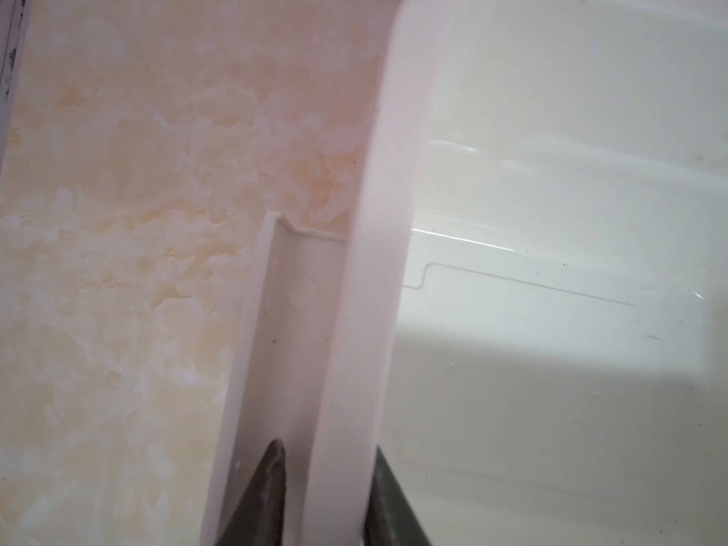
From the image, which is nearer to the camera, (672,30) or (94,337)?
(672,30)

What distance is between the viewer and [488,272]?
0.850 feet

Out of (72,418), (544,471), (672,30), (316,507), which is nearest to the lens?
(316,507)

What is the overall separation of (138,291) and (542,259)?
299 mm

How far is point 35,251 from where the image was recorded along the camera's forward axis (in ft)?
0.670

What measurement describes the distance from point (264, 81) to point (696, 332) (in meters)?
0.372

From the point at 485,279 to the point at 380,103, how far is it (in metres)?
0.204

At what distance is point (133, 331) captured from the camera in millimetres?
213

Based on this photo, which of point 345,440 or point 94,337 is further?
point 94,337

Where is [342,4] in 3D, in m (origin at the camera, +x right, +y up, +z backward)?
(-0.018, 0.198, -0.257)

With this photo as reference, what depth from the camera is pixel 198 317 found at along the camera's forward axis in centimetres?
22.2

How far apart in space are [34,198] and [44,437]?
15.9 centimetres

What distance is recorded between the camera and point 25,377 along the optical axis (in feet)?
0.651

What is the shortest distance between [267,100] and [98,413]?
24.4cm

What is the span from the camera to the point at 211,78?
0.771 ft

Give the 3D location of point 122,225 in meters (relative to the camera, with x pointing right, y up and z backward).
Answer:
(-0.175, 0.032, -0.216)

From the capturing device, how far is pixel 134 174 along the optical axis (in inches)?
8.66

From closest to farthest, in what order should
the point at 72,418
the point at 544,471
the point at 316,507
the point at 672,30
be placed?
the point at 316,507 < the point at 672,30 < the point at 72,418 < the point at 544,471

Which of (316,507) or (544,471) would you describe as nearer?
(316,507)

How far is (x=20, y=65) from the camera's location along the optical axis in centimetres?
21.0

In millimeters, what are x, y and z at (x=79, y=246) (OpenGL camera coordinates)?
(-205, 18, -210)

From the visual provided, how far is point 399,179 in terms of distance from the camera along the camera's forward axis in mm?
77
